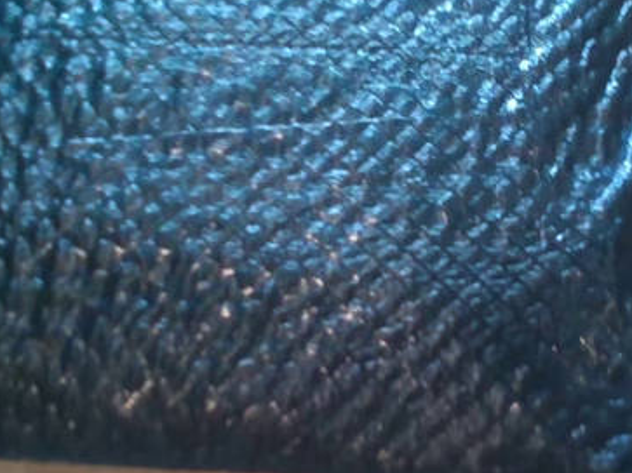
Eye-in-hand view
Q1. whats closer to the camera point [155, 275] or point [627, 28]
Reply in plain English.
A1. Pretty sure it's point [155, 275].

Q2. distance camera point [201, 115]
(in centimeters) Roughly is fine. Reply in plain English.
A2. Looks like 35 cm.

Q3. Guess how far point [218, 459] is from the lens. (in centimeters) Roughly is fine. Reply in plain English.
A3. Somewhere near 31 cm.

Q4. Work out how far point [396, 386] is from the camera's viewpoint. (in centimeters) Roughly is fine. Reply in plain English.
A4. It's 31 cm away.

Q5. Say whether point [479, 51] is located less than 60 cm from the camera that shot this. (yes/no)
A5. Yes.

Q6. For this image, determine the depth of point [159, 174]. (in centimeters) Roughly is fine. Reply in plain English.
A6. Point [159, 174] sits about 34 cm away.

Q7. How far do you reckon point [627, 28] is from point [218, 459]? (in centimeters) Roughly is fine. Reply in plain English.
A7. They're about 21 cm apart.

